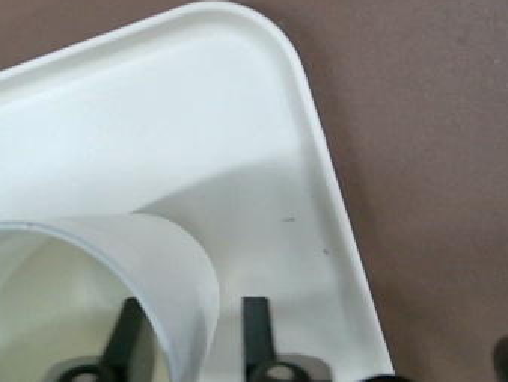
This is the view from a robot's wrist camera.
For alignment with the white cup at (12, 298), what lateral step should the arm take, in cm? 5.8 centimeters left.
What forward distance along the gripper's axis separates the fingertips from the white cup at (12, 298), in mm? ~20 millimeters.
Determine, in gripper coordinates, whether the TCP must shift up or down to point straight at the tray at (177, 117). Up.
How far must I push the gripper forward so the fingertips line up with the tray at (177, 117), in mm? ~50 millimeters.
